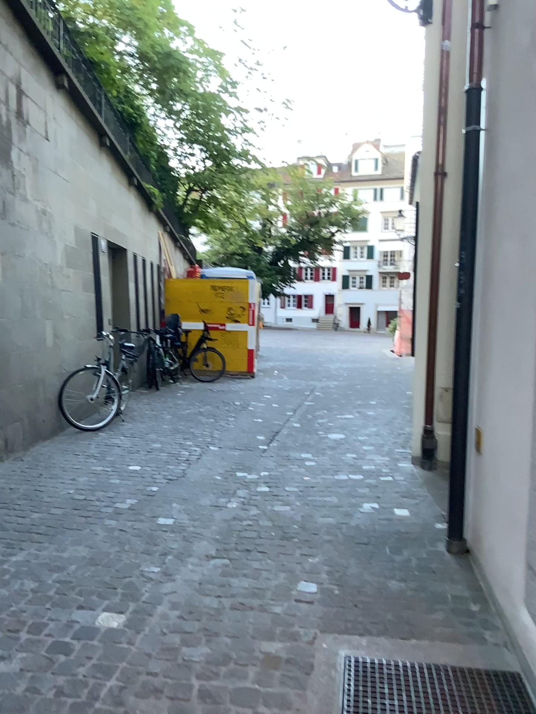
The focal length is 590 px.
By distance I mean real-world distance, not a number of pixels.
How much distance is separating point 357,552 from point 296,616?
0.80 metres

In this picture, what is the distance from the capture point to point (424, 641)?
2.39 metres

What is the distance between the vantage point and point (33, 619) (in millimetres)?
2494

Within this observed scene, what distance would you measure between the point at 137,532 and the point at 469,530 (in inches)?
74.2

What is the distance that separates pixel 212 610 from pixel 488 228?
224 centimetres

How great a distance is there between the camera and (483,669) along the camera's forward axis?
2.23 m

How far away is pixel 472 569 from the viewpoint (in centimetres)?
305

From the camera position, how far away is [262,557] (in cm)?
321

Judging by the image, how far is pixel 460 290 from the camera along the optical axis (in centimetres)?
322

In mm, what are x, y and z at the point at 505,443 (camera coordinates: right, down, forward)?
(1027, 407, 2564)

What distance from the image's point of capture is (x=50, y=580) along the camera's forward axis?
112 inches

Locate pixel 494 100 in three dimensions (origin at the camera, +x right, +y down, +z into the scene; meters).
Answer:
(1.09, -1.20, 2.86)

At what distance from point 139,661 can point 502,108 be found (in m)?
2.79

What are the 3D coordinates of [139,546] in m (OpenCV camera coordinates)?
(-0.71, 1.09, 3.30)

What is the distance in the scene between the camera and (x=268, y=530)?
3637 millimetres

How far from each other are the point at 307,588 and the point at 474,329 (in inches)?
61.4

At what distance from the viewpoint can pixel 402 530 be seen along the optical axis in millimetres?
3631
